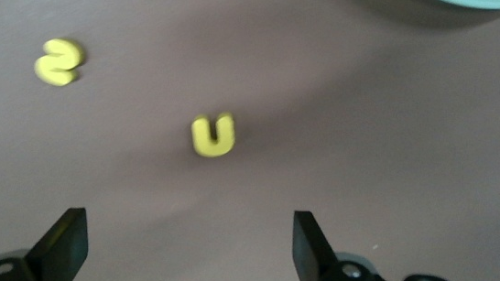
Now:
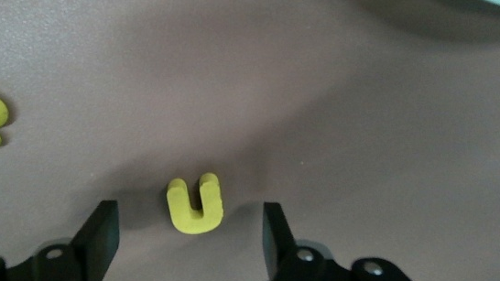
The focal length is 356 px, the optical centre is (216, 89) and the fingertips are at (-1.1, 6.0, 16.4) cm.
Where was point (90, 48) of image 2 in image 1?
[145, 14]
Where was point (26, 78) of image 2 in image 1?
[97, 31]
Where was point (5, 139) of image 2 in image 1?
[79, 75]
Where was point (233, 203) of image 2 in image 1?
[243, 137]
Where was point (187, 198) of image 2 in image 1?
[207, 129]
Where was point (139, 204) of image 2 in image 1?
[170, 131]
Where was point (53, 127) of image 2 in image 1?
[114, 69]
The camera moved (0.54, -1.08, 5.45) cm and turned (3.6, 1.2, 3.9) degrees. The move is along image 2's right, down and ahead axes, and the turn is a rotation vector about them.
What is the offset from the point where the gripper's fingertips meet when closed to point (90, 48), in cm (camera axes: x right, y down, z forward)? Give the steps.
In image 1: (145, 14)
Lens distortion: small
Corrected for the turn = (145, 14) rotated by (-3.6, -1.2, -3.9) degrees = (134, 42)
Shift in x = 134 − 90 = 44 px
Pixels from centre = 134 − 216 = -82 px
Depth = (focal length × move right − pixels from centre × move ahead) ÷ shift = (356 × 0.54 − (-82) × 5.45) ÷ 44 = (192.24 − (-446.9)) ÷ 44 = 639.14 ÷ 44 = 14.5 cm
Right of the camera = (x − centre x) × depth ÷ focal length = (90 − 216) × 14.5 ÷ 356 = -5.1 cm
Down from the camera = (y − centre y) × depth ÷ focal length = (48 − 89) × 14.5 ÷ 356 = -1.7 cm
Offset = (right, down, depth) − fingertips = (-5.1, -1.7, 14.5) − (-1.1, 6.0, 16.4) = (-4.0, -7.7, -1.9) cm
Would the fingertips close on that exact spot? no
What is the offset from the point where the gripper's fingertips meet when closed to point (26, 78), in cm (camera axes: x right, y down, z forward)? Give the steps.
In image 1: (97, 31)
Lens distortion: small
Corrected for the turn = (97, 31) rotated by (-3.6, -1.2, -3.9) degrees = (87, 62)
Shift in x = 87 − 26 = 61 px
Pixels from centre = 87 − 216 = -129 px
Depth = (focal length × move right − pixels from centre × move ahead) ÷ shift = (356 × 0.54 − (-129) × 5.45) ÷ 61 = (192.24 − (-703.05)) ÷ 61 = 895.29 ÷ 61 = 14.7 cm
Right of the camera = (x − centre x) × depth ÷ focal length = (26 − 216) × 14.7 ÷ 356 = -7.8 cm
Down from the camera = (y − centre y) × depth ÷ focal length = (78 − 89) × 14.7 ÷ 356 = -0.5 cm
Offset = (right, down, depth) − fingertips = (-7.8, -0.5, 14.7) − (-1.1, 6.0, 16.4) = (-6.7, -6.5, -1.7) cm
Would the fingertips close on that exact spot? no
